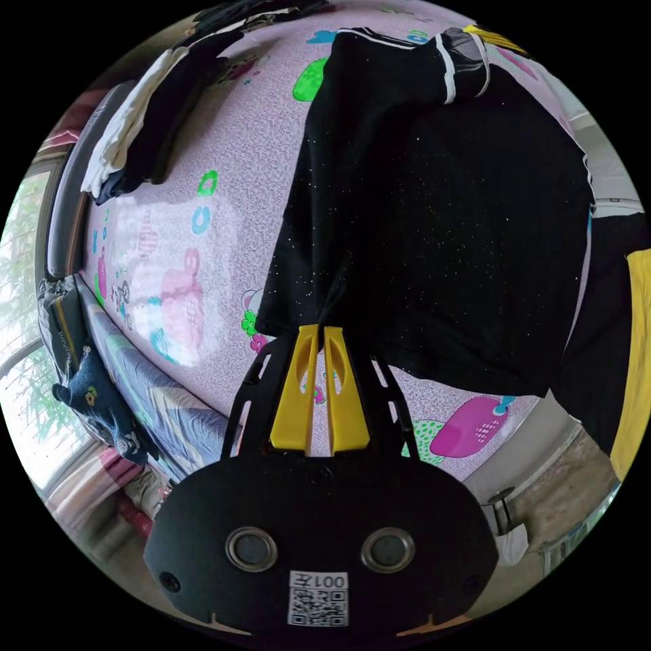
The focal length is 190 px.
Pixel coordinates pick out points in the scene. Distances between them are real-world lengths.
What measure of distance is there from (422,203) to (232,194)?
0.826 ft

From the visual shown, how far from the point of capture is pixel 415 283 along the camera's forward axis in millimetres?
204

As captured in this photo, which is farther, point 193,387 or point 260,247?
point 193,387

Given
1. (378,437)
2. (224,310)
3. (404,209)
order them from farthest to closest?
1. (224,310)
2. (404,209)
3. (378,437)

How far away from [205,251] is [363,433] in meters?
0.323

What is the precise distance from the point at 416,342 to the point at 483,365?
0.108m

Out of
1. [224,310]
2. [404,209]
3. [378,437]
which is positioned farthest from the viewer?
[224,310]

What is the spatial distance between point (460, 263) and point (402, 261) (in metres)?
0.072

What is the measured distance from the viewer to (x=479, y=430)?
0.809 ft

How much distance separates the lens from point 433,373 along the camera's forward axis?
22.9cm

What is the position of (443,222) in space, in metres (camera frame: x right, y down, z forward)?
(0.132, -0.124, 0.172)

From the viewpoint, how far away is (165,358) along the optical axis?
1.202ft

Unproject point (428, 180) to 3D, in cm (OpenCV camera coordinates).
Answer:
(11.5, -17.1, 15.8)

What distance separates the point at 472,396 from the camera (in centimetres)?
23.0

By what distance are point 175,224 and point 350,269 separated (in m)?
0.328

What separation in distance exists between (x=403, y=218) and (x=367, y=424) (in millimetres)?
210

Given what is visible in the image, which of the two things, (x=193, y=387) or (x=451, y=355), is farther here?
(x=193, y=387)

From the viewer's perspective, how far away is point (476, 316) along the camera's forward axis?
0.637 feet

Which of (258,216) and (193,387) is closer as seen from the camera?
(258,216)

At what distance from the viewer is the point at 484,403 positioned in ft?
0.752

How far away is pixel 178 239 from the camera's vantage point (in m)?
0.252

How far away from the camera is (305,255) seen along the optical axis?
213 millimetres

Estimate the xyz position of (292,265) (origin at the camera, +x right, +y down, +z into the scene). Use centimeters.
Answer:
(-4.3, -8.0, 22.0)
